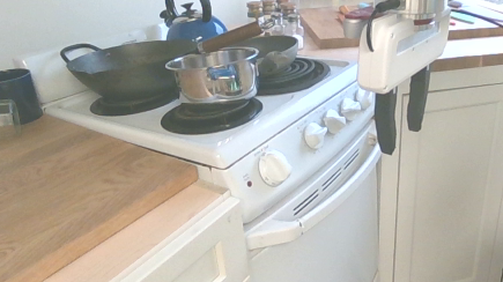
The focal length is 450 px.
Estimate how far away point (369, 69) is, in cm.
49.6
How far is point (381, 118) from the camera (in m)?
0.56
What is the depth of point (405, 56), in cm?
52.6
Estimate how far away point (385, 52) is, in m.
0.48
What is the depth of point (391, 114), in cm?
55.0
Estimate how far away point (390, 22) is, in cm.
48.4
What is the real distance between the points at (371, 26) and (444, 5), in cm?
11.0
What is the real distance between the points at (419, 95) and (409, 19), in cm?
14.3
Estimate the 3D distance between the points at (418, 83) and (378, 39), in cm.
16.2
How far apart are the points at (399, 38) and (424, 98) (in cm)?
15.0
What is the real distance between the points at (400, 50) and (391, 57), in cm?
2.4
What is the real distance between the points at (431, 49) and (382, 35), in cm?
14.0
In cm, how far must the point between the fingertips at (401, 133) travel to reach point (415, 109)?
4.6
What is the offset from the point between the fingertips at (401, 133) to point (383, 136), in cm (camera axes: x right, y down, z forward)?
-3.2, 0.2, -4.1
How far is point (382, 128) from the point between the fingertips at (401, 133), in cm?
5.8
